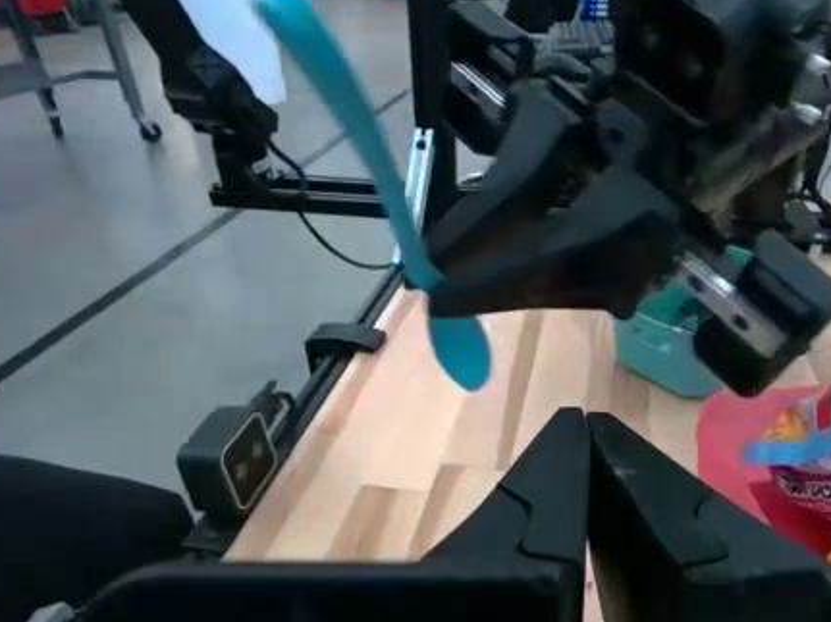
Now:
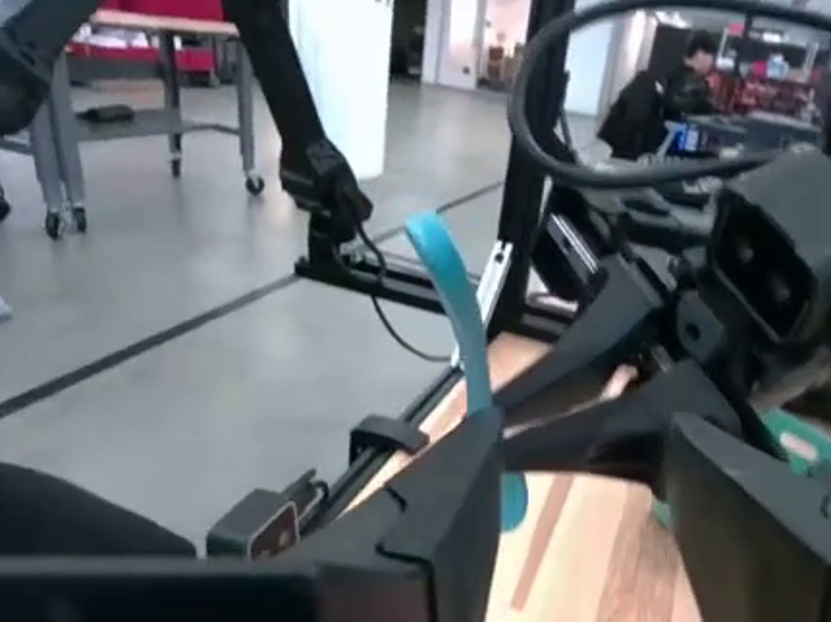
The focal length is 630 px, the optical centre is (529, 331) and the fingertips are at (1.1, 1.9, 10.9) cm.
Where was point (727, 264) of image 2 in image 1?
[636, 58]
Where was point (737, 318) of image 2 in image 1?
[657, 113]
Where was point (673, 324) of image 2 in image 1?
[595, 135]
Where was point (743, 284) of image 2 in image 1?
[654, 76]
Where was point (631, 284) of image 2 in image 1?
[543, 102]
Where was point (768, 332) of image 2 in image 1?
[689, 119]
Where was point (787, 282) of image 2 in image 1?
[698, 55]
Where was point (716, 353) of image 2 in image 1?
[642, 152]
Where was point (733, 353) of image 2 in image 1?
[662, 152]
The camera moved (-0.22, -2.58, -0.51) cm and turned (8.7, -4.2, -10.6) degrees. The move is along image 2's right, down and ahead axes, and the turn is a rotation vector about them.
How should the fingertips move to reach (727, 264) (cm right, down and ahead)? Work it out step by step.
In image 1: (636, 58)
Lens distortion: small
Corrected for the turn = (636, 58) rotated by (-8.7, 4.2, 10.6) degrees = (716, 188)
Parallax in y = 188 - 264 = -76 px
Pixels from centre = 188 - 331 = -143 px
Depth = (focal length * move down - pixels from centre * move ahead) / parallax = (630 * (-2.58) - (-143) * (-0.51)) / (-76) = (-1625.4 - 72.93) / (-76) = -1698.33 / (-76) = 22.3 cm
Right of the camera = (x - centre x) * depth / focal length = (727 - 529) * 22.3 / 630 = 7.0 cm
Down from the camera = (y - centre y) * depth / focal length = (264 - 331) * 22.3 / 630 = -2.4 cm
From the fingertips = (right, down, depth) - fingertips = (7.0, -2.4, 22.3) - (1.1, 1.9, 10.9) = (5.9, -4.3, 11.4) cm
Would the fingertips close on that exact spot? no
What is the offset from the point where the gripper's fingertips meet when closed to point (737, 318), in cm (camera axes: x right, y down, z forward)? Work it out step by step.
In image 1: (657, 113)
Lens distortion: small
Corrected for the turn = (657, 113) rotated by (-8.7, 4.2, 10.6) degrees = (729, 242)
Parallax in y = 242 - 318 = -76 px
Pixels from centre = 242 - 331 = -89 px
Depth = (focal length * move down - pixels from centre * move ahead) / parallax = (630 * (-2.58) - (-89) * (-0.51)) / (-76) = (-1625.4 - 45.39) / (-76) = -1670.79 / (-76) = 22.0 cm
Right of the camera = (x - centre x) * depth / focal length = (737 - 529) * 22.0 / 630 = 7.3 cm
Down from the camera = (y - centre y) * depth / focal length = (318 - 331) * 22.0 / 630 = -0.5 cm
From the fingertips = (right, down, depth) - fingertips = (7.3, -0.5, 22.0) - (1.1, 1.9, 10.9) = (6.2, -2.4, 11.1) cm
Would the fingertips close on that exact spot? no
